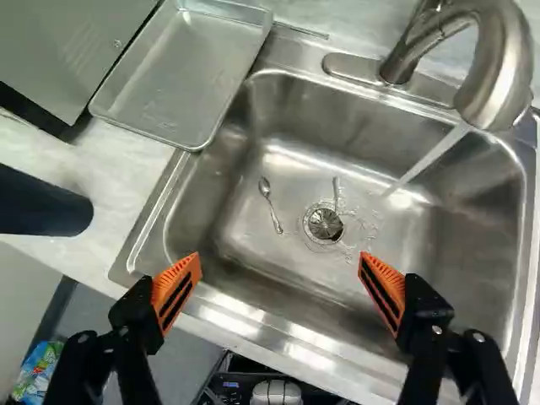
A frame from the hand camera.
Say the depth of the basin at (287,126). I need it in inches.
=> 18.5
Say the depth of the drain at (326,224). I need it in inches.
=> 19.9
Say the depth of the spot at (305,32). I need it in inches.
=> 14.8
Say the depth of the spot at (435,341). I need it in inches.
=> 3.7
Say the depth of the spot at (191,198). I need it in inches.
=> 12.9
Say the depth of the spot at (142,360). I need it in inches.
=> 3.5
